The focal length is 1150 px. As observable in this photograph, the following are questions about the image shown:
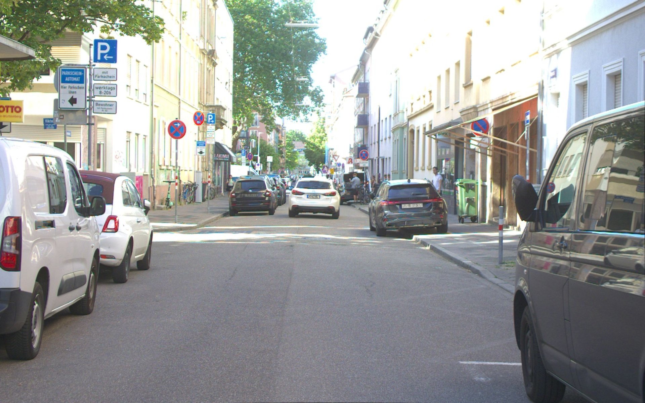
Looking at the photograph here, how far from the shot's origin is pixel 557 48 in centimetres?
2663

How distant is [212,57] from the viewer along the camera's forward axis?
214 ft

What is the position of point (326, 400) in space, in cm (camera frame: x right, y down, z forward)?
(4, 137, 782)

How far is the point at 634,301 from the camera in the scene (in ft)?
18.1

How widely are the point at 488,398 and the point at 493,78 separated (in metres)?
28.7

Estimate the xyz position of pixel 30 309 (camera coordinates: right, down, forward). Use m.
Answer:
(-2.23, 0.85, 8.83)

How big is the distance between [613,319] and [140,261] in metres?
11.5

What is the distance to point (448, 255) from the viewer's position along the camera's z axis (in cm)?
2328

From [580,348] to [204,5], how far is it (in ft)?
185

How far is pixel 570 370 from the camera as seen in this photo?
6823mm

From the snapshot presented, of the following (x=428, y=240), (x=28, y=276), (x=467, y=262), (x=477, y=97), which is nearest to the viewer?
(x=28, y=276)

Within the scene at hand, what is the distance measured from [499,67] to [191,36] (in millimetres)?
22307

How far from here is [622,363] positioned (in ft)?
18.4

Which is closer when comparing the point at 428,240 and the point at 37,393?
the point at 37,393

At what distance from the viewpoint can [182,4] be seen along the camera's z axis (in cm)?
5173

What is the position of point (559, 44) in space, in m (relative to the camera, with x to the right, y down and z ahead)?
(5.52, -3.51, 26.60)

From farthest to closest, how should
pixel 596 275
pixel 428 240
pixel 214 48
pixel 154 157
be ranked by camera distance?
pixel 214 48
pixel 154 157
pixel 428 240
pixel 596 275

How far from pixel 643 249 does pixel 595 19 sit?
1871cm

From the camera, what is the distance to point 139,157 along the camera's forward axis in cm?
4064

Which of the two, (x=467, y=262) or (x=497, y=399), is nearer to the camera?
(x=497, y=399)

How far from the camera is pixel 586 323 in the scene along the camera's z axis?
6.29 meters

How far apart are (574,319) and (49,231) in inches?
178

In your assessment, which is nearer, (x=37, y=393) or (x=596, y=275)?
(x=596, y=275)
